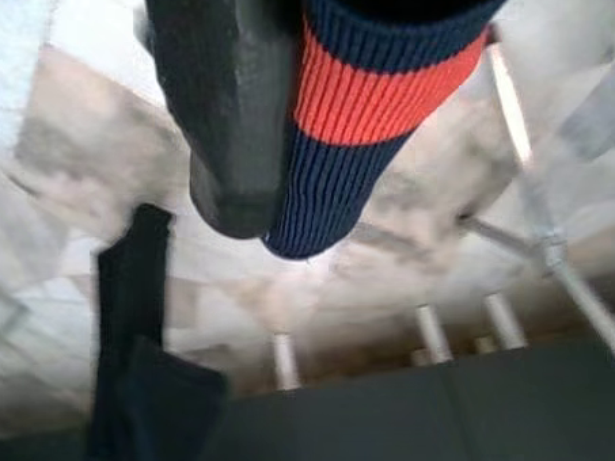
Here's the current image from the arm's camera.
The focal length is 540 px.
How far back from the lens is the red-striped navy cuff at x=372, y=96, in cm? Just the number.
7.6
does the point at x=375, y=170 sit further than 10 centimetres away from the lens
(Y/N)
N.
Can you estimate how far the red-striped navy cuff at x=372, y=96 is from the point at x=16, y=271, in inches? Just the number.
46.6
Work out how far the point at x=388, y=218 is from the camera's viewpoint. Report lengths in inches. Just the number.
45.3
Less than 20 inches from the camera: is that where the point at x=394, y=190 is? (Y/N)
N.
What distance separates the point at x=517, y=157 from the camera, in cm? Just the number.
85.1
